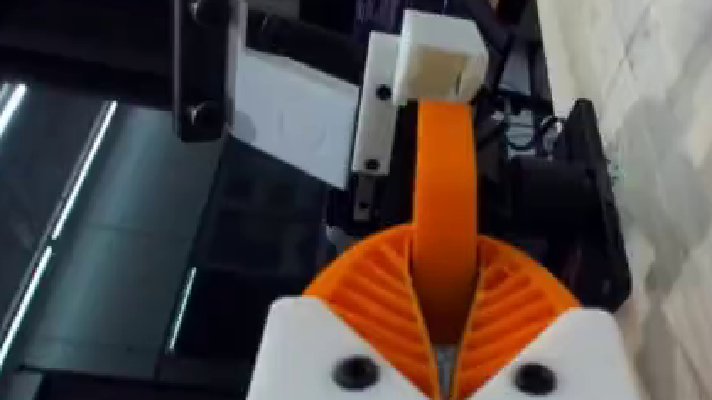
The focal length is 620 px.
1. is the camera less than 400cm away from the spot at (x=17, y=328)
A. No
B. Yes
B. Yes
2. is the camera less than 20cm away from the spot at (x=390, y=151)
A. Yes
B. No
B. No
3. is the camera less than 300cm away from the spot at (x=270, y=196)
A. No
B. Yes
A. No
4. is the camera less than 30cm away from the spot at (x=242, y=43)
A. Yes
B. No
B. No
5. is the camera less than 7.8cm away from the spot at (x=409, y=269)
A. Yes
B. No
B. No
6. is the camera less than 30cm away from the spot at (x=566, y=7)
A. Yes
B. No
B. No
